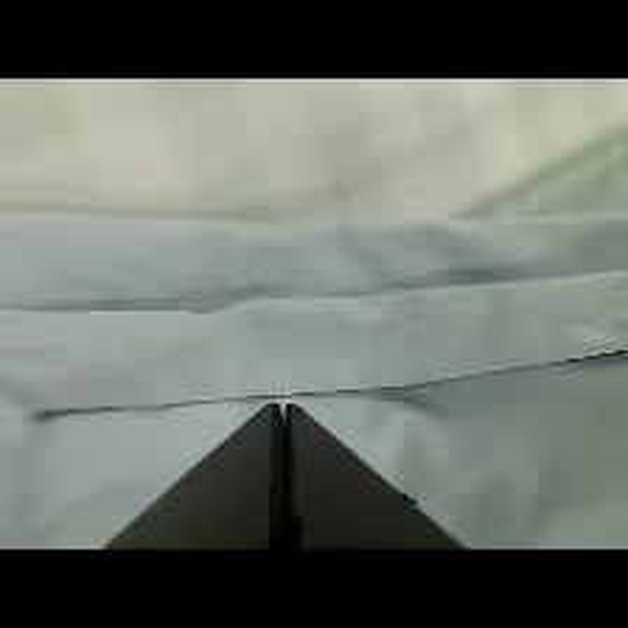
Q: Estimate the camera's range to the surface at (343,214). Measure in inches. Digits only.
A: 14
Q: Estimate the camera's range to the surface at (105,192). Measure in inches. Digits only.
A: 12
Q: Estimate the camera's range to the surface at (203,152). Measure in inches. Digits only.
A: 13
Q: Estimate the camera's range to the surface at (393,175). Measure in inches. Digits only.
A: 15
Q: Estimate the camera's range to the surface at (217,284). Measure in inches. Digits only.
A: 13
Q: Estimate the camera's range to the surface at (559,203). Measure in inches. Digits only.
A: 18
